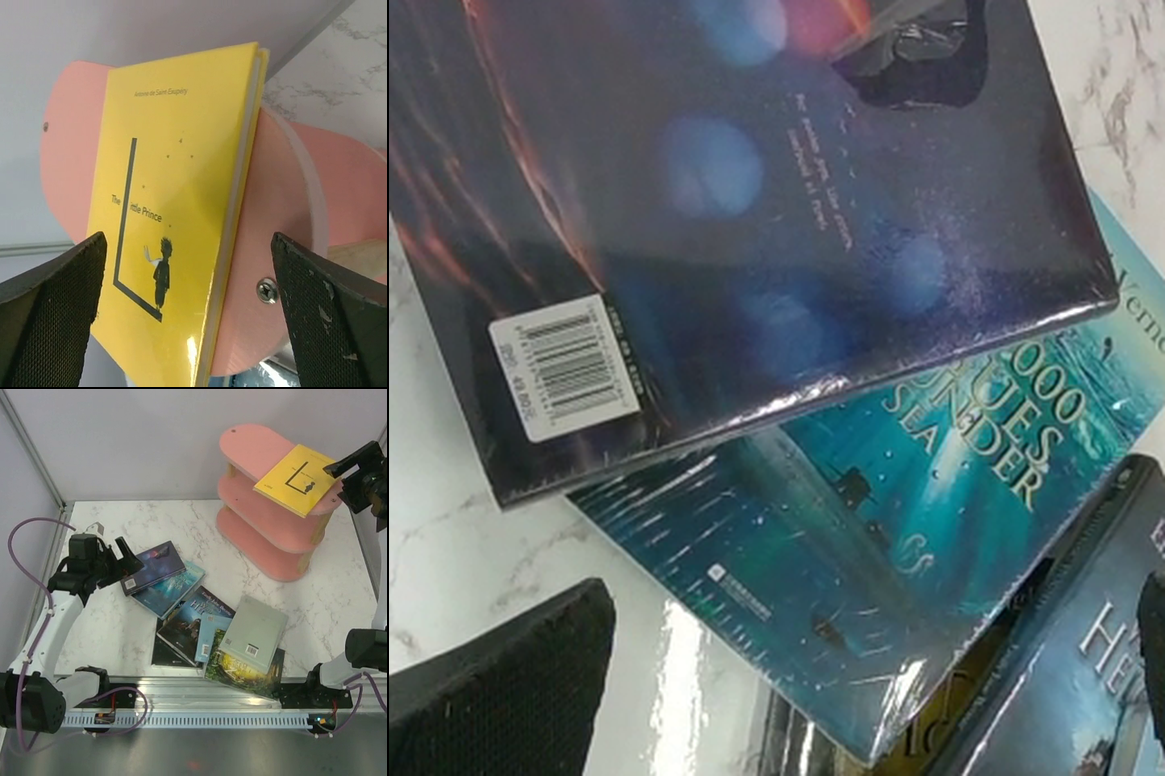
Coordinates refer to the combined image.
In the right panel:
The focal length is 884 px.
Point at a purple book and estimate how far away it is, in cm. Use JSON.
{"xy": [710, 181], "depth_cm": 26.2}
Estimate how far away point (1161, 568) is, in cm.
37.2
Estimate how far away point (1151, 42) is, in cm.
39.0
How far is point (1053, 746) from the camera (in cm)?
34.3
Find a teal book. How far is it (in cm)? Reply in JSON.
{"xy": [912, 497], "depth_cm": 30.7}
